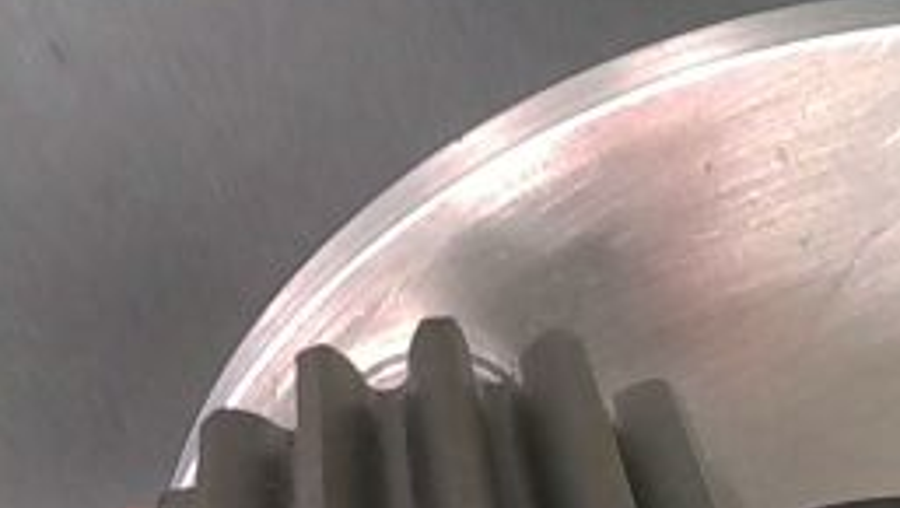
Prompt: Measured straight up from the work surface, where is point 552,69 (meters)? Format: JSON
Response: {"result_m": 0.000}

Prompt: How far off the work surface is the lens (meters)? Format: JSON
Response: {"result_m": 0.101}

